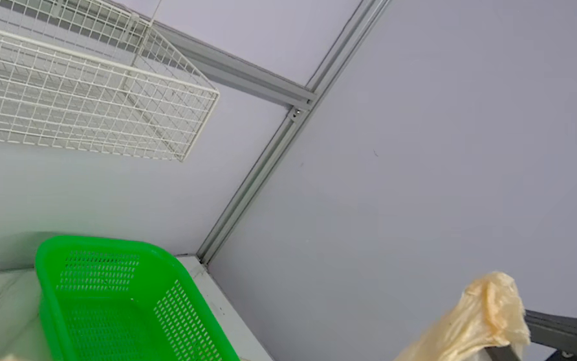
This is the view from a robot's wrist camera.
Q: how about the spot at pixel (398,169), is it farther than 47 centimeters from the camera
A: Yes.
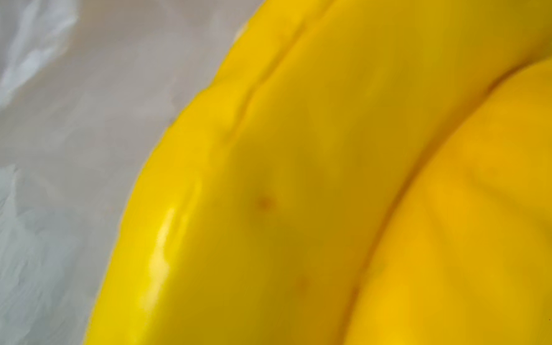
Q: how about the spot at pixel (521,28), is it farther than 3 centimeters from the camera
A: Yes.
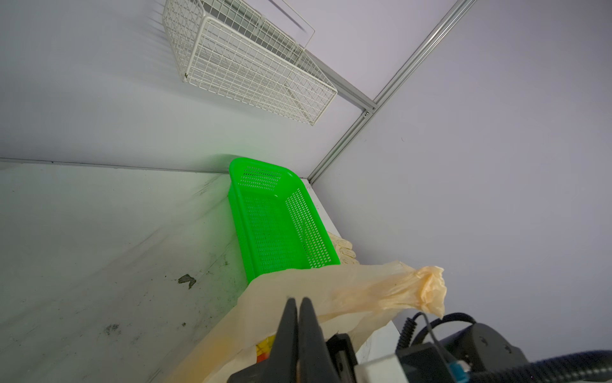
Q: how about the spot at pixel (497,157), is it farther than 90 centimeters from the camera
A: No.
